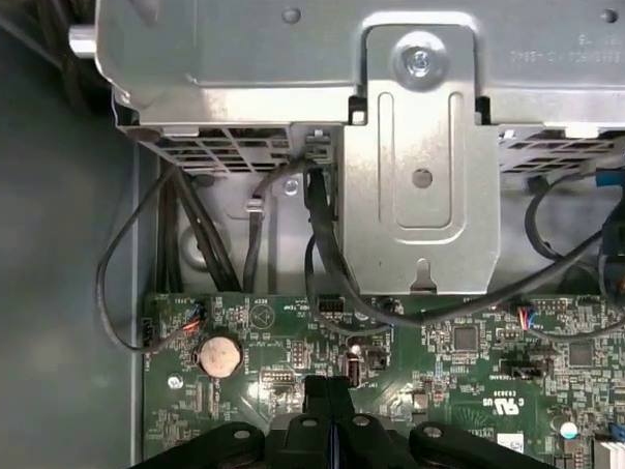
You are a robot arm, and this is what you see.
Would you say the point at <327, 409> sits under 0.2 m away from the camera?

yes

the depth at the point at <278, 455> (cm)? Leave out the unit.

9.3

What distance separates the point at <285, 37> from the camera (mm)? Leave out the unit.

128

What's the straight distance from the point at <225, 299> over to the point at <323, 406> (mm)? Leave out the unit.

97

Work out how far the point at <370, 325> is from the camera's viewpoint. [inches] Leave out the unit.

8.2

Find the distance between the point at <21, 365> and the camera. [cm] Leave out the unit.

11.6

